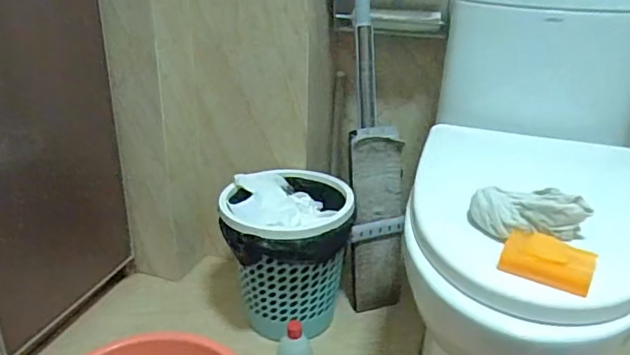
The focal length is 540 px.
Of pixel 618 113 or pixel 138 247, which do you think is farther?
pixel 138 247

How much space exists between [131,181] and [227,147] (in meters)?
0.219

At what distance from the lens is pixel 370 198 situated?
1126mm

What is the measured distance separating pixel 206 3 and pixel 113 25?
0.182 metres

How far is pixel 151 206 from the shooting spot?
1.187m

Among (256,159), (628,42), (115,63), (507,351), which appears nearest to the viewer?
(507,351)

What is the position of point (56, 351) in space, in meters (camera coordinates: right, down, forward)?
(-0.500, 0.336, 1.051)

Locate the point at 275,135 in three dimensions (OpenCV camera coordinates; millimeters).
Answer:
(-85, -91, 1172)

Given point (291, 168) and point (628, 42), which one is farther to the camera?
point (291, 168)

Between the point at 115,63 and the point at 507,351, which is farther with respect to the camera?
the point at 115,63

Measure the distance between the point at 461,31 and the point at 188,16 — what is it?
1.719 feet

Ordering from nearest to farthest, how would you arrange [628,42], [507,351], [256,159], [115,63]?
[507,351], [628,42], [115,63], [256,159]

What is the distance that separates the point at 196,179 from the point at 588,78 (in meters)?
0.802

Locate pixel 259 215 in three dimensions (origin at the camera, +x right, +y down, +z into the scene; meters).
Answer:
(-0.105, 0.073, 1.033)

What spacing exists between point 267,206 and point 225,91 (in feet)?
0.888

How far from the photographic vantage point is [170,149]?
44.93 inches

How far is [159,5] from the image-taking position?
1032mm

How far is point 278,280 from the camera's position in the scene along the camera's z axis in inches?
40.46

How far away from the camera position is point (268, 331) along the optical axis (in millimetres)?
1086

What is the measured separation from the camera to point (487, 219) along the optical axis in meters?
0.710

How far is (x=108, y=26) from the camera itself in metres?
1.046

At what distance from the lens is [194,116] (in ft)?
3.773

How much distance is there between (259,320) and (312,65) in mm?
530
